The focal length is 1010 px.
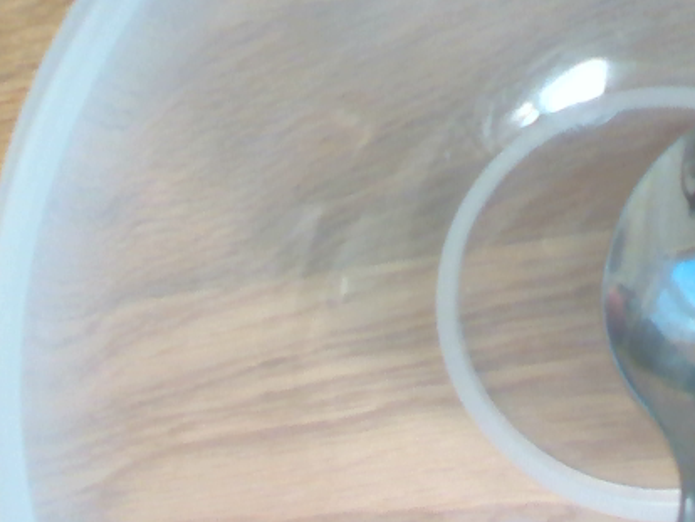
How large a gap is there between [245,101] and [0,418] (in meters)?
0.085

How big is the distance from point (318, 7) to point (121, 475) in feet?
0.335

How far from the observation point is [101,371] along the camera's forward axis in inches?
8.18

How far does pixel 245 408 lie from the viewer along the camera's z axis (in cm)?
20.2

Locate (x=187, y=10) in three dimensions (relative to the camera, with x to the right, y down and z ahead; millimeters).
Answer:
(-30, -47, 190)

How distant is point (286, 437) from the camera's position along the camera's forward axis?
7.91 inches

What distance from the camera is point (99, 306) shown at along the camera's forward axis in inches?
8.08

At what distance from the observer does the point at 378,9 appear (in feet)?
0.598

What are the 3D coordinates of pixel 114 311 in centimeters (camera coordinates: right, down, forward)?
(-4.6, 1.0, 20.5)

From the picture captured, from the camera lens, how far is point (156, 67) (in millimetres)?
193

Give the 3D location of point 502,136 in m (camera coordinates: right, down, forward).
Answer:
(0.028, -0.022, 0.182)

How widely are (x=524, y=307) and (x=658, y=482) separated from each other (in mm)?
40

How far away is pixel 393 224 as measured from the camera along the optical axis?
0.189m

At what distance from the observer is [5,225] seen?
20.6cm

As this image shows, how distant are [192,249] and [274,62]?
4.0cm

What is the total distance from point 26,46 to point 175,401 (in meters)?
0.075

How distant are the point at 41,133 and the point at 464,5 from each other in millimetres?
86

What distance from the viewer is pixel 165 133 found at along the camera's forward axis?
19.5cm
